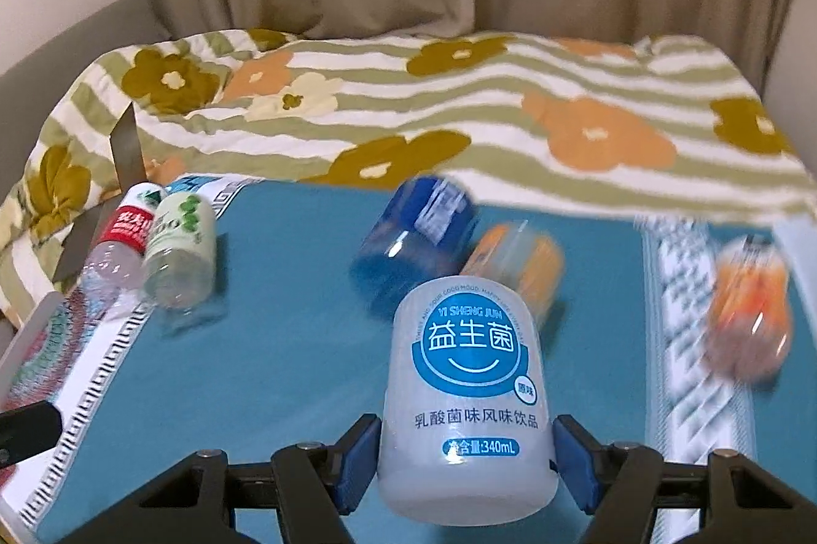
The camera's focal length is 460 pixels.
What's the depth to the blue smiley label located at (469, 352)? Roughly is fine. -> ~130mm.
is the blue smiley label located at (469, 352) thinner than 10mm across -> No.
